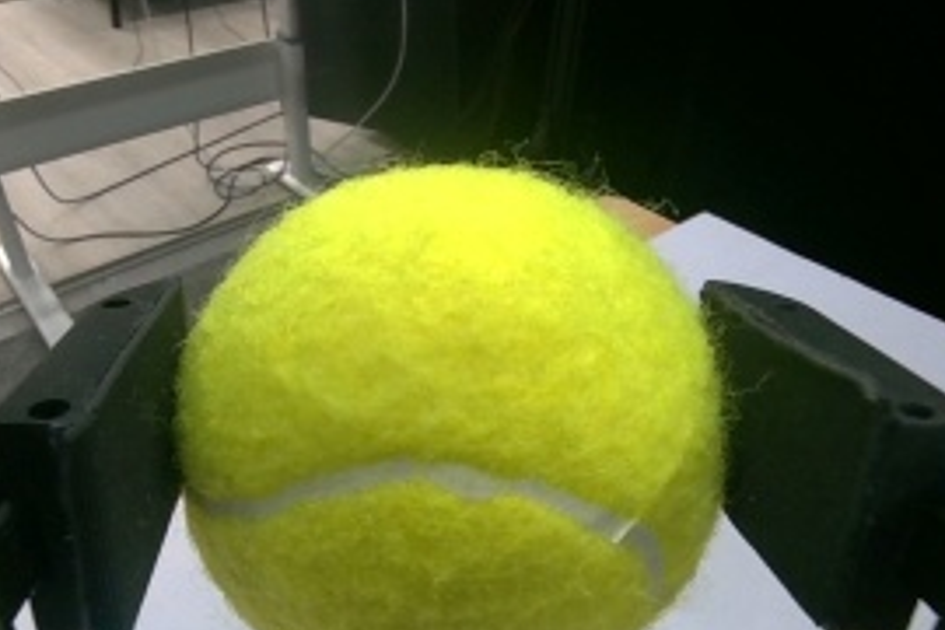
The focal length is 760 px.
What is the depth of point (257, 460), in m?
0.090
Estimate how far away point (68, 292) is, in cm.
176.5
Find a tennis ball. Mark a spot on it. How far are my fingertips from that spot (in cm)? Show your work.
Where the fingertips would meet: at (424, 365), depth ≈ 10.8 cm
Tennis ball: at (449, 411), depth ≈ 8.1 cm
Ahead = object depth − fingertip depth = 8.1 − 10.8 = -2.7 cm
Right of the fingertips ≈ 0.2 cm
Down from the fingertips ≈ 0.6 cm
Straight-line distance = √(ahead² + right² + down²) = √((-2.7)² + 0.2² + 0.6²) = 2.8 cm
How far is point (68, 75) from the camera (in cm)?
288.0
